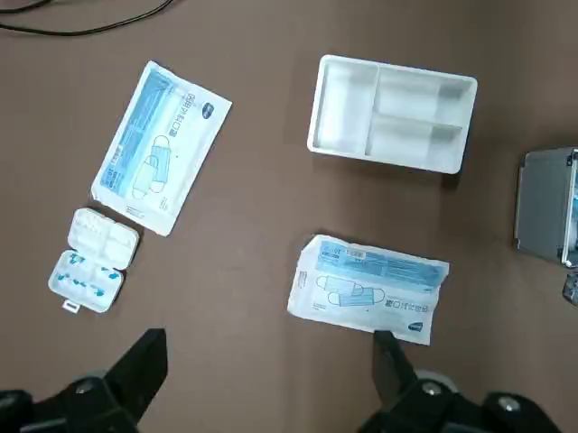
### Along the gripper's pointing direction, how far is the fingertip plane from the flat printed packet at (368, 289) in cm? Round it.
about 41 centimeters

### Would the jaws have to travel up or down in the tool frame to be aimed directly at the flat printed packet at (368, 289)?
down

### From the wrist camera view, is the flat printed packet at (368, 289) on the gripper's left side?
no

